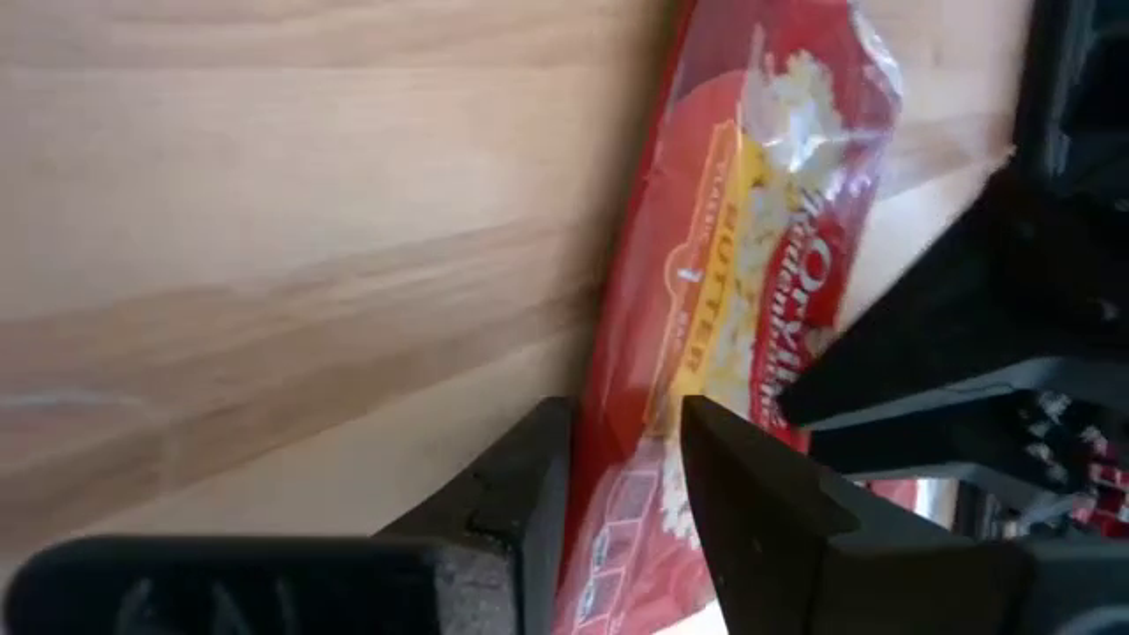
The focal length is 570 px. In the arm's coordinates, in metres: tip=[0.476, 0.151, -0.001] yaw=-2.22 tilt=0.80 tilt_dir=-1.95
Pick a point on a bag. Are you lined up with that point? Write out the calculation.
Bag: at (741, 265)
Going straight down, the gripper lands at: (621, 417)
Offset right in the picture ≈ 0.029 m
Offset up in the picture ≈ 0.028 m
Picture right, in the arm's axes = (cos(yaw), sin(yaw)) = (cos(-2.22), sin(-2.22)) = (-0.605, -0.797)
Picture up, in the arm's axes = (-sin(yaw), cos(yaw)) = (0.797, -0.605)
Move = offset right · picture right + offset up · picture up = 0.029 · (-0.605, -0.797) + 0.028 · (0.797, -0.605) = (0.005, -0.040) m
Target = tip + move = (0.476, 0.151) + (0.005, -0.040) = (0.481, 0.111) m
Length of the move = √(0.005² + (-0.040)²) = 0.040 m
Lined up (within 0.02 m)? 0.040 ≥ 0.02, so no
